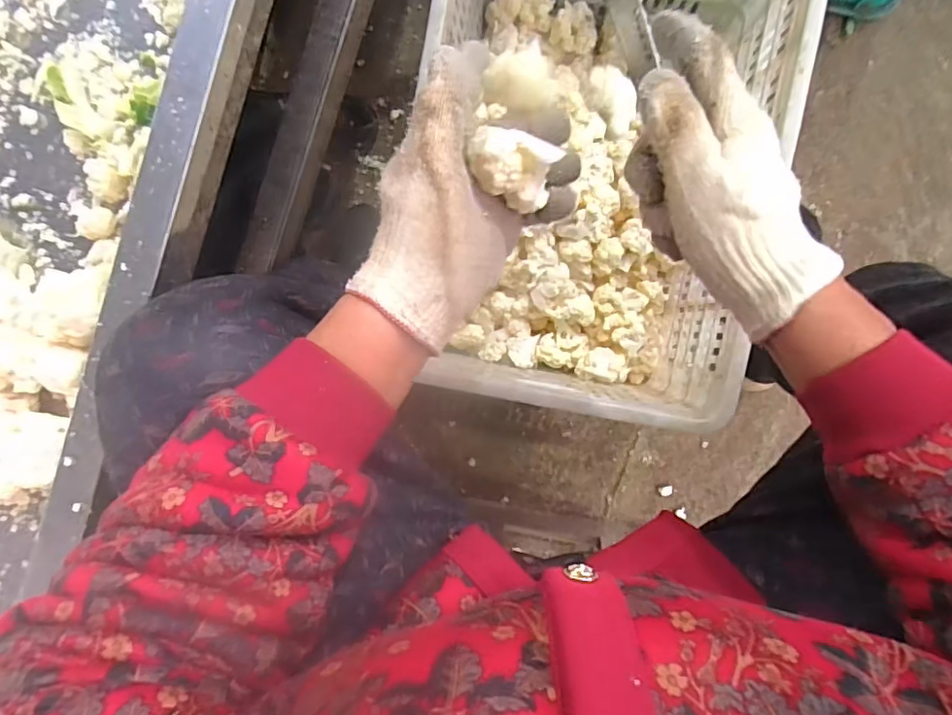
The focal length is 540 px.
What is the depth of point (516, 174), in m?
0.301
